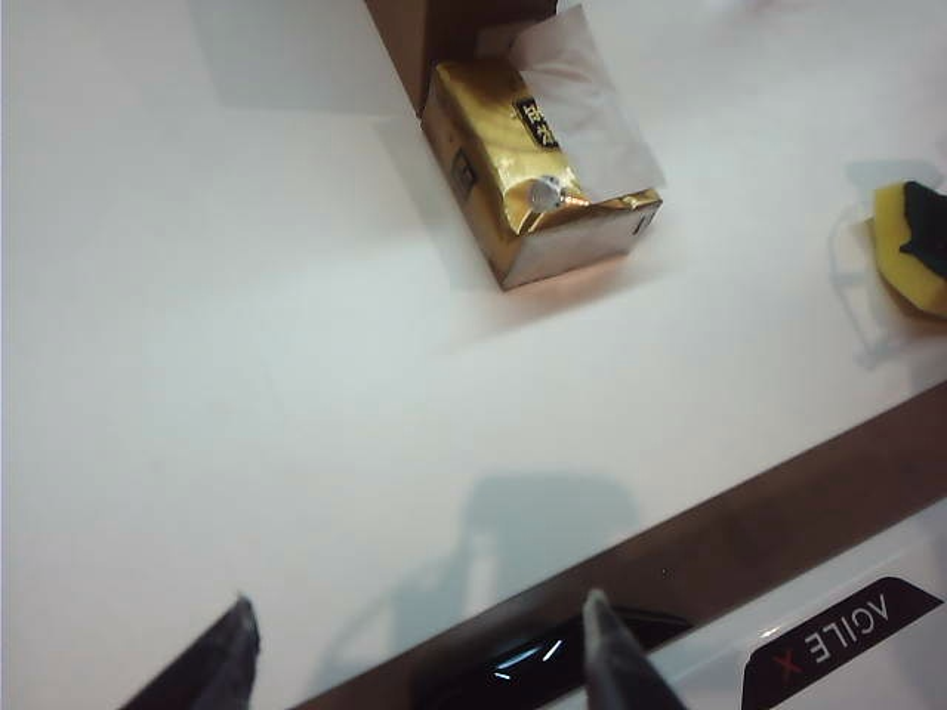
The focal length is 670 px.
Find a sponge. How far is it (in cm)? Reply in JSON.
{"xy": [909, 207], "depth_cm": 46.2}
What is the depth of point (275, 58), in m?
0.47
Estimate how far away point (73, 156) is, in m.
0.41
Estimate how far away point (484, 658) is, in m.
0.34
